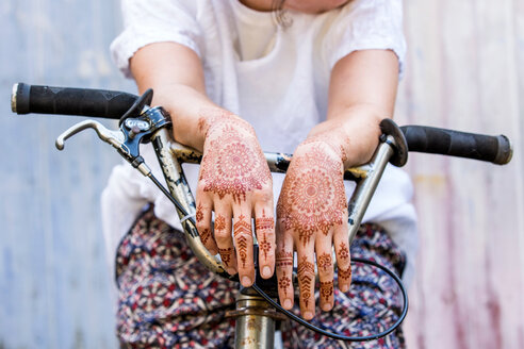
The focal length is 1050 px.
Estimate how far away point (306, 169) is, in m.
1.15
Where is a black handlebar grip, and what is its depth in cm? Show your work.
Position in the image: (70, 101)
Endpoints: (11, 98), (132, 104)
Apparent span = √((132 − 11)² + (104 − 98)²) = 121 px
Actual span ≈ 14.4 cm
Distance = focal length × actual span ÷ apparent span = 1050 × 14.4 ÷ 121 = 125.0 cm
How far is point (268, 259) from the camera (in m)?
1.09
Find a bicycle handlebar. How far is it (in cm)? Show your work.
Position in the image: (126, 100)
Endpoints: (15, 96), (509, 151)
Apparent span = √((509 − 15)² + (151 − 96)²) = 497 px
Actual span ≈ 59.2 cm
Distance = focal length × actual span ÷ apparent span = 1050 × 59.2 ÷ 497 = 125.1 cm
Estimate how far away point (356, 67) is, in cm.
146.4
